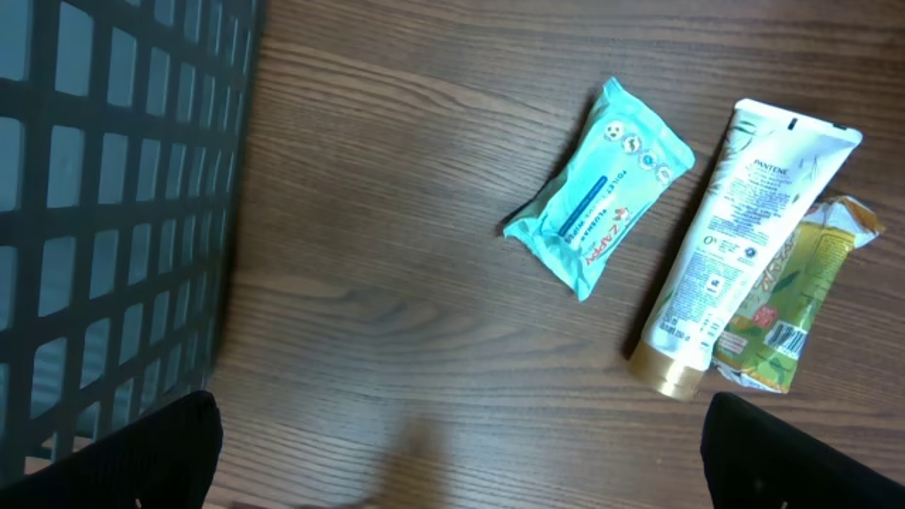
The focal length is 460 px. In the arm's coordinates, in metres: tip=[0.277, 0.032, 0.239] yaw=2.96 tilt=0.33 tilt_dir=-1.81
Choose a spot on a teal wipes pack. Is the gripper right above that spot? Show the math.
Teal wipes pack: at (632, 156)
Spot straight below the gripper: (446, 258)
Gap right in the image ≈ 0.124 m
Gap up in the image ≈ 0.075 m
Image right, in the arm's axes = (cos(yaw), sin(yaw)) = (cos(2.96), sin(2.96)) = (-0.984, 0.181)
Image up, in the arm's axes = (-sin(yaw), cos(yaw)) = (-0.181, -0.984)
Move = gap right · image right + gap up · image up = 0.124 · (-0.984, 0.181) + 0.075 · (-0.181, -0.984) = (-0.136, -0.051) m
Target = tip + move = (0.277, 0.032) + (-0.136, -0.051) = (0.141, -0.019) m
Distance to move = √((-0.136)² + (-0.051)²) = 0.145 m
Lined up (within 0.02 m)? 0.145 ≥ 0.02, so no
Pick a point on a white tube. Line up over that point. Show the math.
White tube: at (786, 149)
Spot straight below the gripper: (446, 258)
Gap right in the image ≈ 0.230 m
Gap up in the image ≈ 0.082 m
Image right, in the arm's axes = (cos(yaw), sin(yaw)) = (cos(2.96), sin(2.96)) = (-0.984, 0.181)
Image up, in the arm's axes = (-sin(yaw), cos(yaw)) = (-0.181, -0.984)
Move = gap right · image right + gap up · image up = 0.230 · (-0.984, 0.181) + 0.082 · (-0.181, -0.984) = (-0.241, -0.039) m
Target = tip + move = (0.277, 0.032) + (-0.241, -0.039) = (0.036, -0.007) m
Distance to move = √((-0.241)² + (-0.039)²) = 0.244 m
Already lined up (within 0.02 m)? 0.244 ≥ 0.02, so no
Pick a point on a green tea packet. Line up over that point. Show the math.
Green tea packet: at (758, 348)
Spot straight below the gripper: (446, 258)
Gap right in the image ≈ 0.209 m
Gap up in the image ≈ -0.051 m
Image right, in the arm's axes = (cos(yaw), sin(yaw)) = (cos(2.96), sin(2.96)) = (-0.984, 0.181)
Image up, in the arm's axes = (-sin(yaw), cos(yaw)) = (-0.181, -0.984)
Move = gap right · image right + gap up · image up = 0.209 · (-0.984, 0.181) + (-0.051) · (-0.181, -0.984) = (-0.196, 0.088) m
Target = tip + move = (0.277, 0.032) + (-0.196, 0.088) = (0.081, 0.120) m
Distance to move = √((-0.196)² + 0.088²) = 0.215 m
Already lined up (within 0.02 m)? 0.215 ≥ 0.02, so no
